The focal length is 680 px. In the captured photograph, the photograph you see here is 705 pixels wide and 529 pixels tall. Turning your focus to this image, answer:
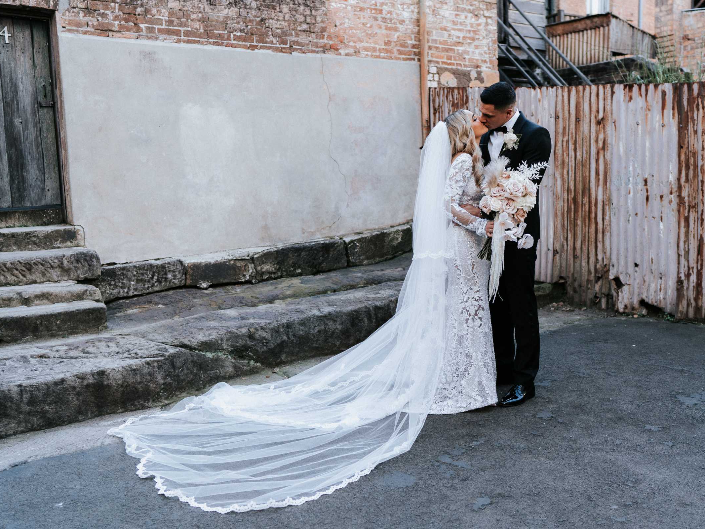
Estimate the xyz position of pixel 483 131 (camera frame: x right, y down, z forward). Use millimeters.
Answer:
(885, -900, 4555)

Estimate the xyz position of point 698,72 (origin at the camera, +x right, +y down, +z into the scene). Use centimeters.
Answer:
(590, -327, 1152)

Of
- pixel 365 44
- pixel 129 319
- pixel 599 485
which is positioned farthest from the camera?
pixel 365 44

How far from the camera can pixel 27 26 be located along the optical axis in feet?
19.5

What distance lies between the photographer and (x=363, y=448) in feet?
12.1

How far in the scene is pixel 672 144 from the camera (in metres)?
6.11

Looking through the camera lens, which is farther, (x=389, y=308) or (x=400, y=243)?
(x=400, y=243)

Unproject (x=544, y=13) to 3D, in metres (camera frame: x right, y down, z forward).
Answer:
(4.45, -5.81, 15.63)

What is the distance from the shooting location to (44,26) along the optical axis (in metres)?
6.03

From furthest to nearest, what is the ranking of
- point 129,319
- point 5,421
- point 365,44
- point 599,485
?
point 365,44
point 129,319
point 5,421
point 599,485

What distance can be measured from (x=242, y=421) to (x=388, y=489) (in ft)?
3.89

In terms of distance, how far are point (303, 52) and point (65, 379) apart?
453 centimetres

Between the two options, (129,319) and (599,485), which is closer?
(599,485)

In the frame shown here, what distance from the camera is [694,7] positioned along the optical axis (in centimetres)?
1873

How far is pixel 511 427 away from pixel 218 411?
1.80m

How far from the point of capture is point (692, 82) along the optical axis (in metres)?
5.90

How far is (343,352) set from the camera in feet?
15.9

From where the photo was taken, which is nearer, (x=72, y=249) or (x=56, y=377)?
(x=56, y=377)

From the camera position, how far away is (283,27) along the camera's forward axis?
23.4 feet

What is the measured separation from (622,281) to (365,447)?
3.93 metres

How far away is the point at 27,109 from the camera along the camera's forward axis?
19.7ft

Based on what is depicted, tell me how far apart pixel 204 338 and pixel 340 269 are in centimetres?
288

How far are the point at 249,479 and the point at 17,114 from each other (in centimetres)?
430
